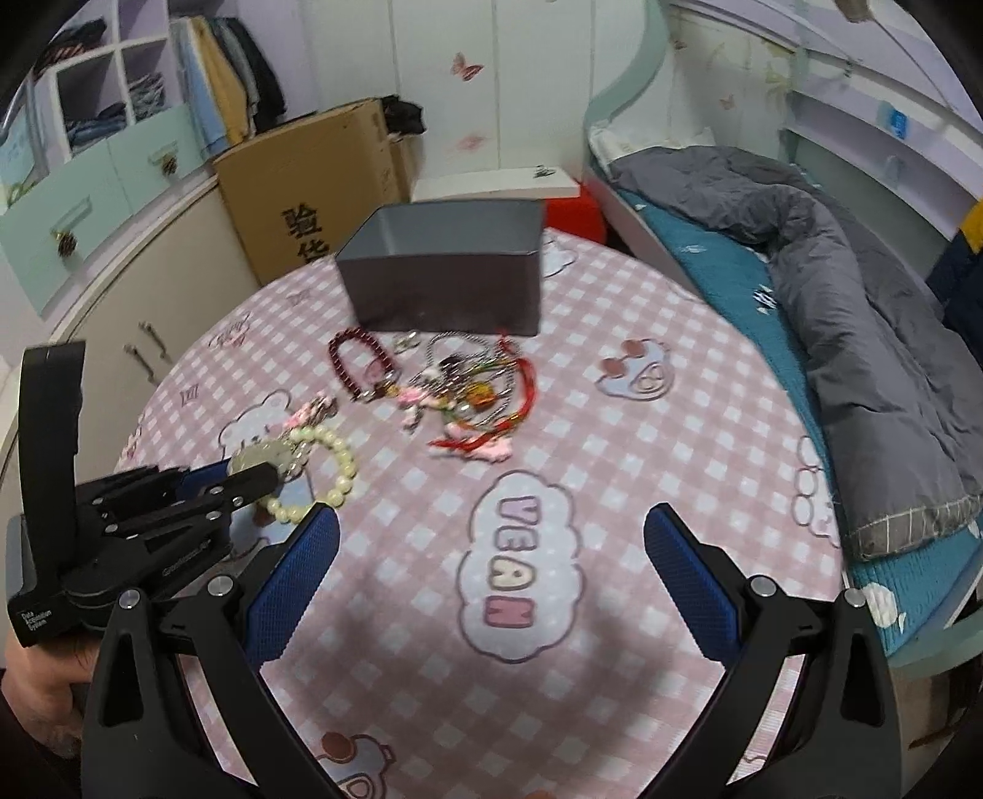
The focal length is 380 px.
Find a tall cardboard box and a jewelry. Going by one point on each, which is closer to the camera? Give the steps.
Tall cardboard box: pixel (298, 187), depth ~ 79.2 cm
Jewelry: pixel (384, 386), depth ~ 24.5 cm
Compare the depths: 24.5 < 79.2
Answer: jewelry
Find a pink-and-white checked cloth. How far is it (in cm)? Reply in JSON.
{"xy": [493, 639], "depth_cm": 14.9}
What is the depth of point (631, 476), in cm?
19.6
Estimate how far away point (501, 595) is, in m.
0.162
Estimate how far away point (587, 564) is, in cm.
16.8
